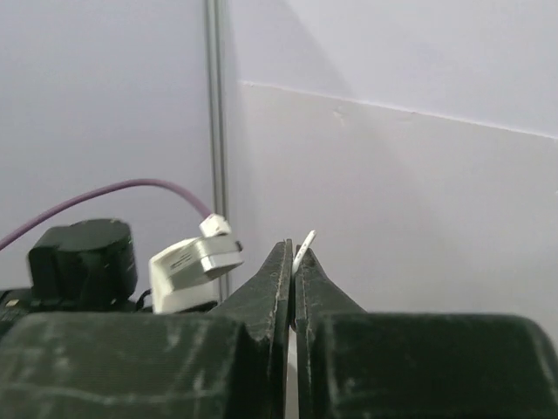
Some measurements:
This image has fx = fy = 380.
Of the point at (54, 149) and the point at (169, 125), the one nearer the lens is the point at (54, 149).
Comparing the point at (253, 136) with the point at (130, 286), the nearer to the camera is the point at (130, 286).
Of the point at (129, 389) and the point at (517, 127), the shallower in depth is the point at (129, 389).
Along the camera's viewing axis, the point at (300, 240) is 773 millimetres out.
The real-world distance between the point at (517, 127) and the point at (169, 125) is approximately 675 millimetres.
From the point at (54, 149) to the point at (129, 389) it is 814 millimetres.
